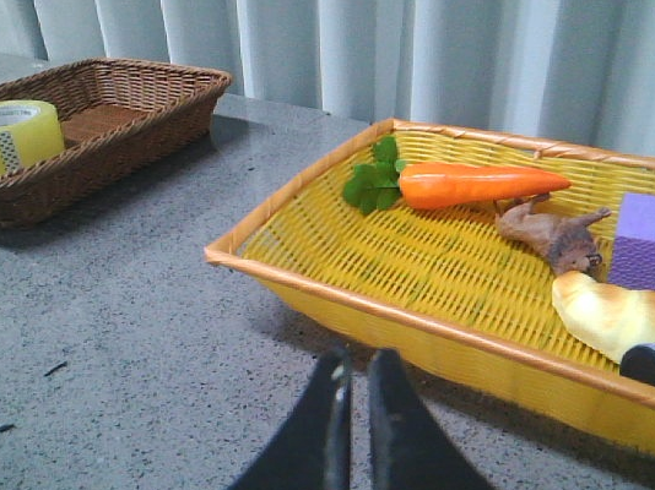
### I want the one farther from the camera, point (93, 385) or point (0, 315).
The farther one is point (0, 315).

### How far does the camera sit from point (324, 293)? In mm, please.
343 mm or so.

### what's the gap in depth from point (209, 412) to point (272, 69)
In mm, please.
Point (272, 69) sits 483 mm further back.

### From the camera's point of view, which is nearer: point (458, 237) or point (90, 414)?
Point (90, 414), it seems.

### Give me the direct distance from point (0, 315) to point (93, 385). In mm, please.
Looks like 117 mm.

